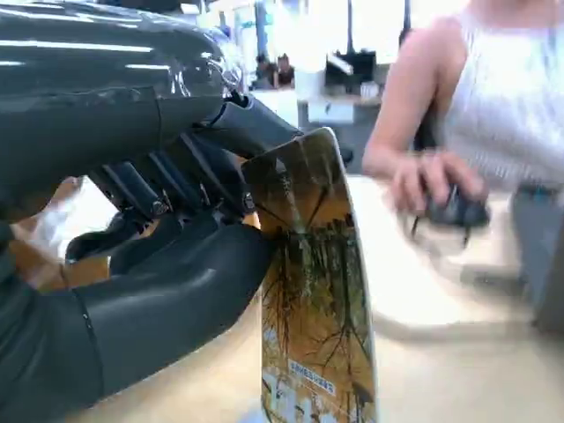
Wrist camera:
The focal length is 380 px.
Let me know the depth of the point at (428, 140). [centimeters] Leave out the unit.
70.9
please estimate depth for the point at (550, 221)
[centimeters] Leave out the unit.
35.6
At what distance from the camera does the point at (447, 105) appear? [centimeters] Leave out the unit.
66.0
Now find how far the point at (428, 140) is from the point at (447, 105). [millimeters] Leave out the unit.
73
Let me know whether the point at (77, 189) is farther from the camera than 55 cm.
nope
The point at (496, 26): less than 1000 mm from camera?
yep
